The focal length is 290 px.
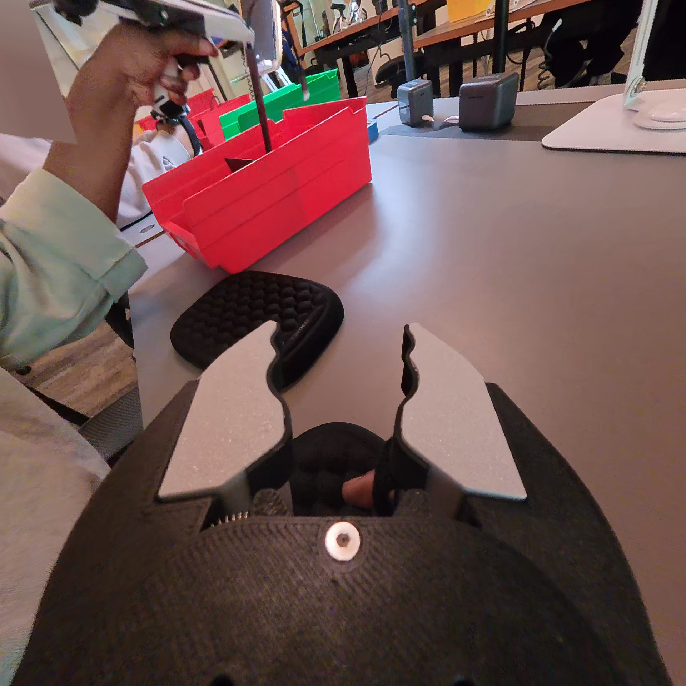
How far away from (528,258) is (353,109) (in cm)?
32.2

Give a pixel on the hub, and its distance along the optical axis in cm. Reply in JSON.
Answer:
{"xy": [259, 107], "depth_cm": 38.1}

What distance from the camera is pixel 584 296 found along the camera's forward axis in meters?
0.205

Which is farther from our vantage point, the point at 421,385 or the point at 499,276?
the point at 499,276

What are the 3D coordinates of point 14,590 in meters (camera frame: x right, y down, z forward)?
(-0.170, 0.128, 0.149)

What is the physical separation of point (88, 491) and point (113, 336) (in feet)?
7.118

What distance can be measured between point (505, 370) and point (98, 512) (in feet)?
0.660

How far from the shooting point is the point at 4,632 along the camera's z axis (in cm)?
13.1

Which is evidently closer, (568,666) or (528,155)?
(568,666)

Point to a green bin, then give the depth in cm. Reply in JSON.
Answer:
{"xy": [282, 100], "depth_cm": 67.5}

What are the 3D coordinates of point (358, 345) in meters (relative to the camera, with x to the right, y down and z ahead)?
(0.013, 0.002, 0.237)

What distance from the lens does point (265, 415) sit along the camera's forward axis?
79 mm

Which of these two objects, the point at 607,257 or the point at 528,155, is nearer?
the point at 607,257

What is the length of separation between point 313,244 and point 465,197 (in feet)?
0.630

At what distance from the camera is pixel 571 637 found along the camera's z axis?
4.0 cm

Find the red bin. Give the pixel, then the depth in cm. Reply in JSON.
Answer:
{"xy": [278, 208], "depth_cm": 36.8}

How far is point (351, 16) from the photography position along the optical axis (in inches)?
88.39

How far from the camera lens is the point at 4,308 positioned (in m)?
0.287

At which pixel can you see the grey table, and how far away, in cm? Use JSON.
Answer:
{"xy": [520, 278], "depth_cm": 23.4}

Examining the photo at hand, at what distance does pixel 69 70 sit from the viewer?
11.781 feet

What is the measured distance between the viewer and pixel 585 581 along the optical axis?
0.049 m
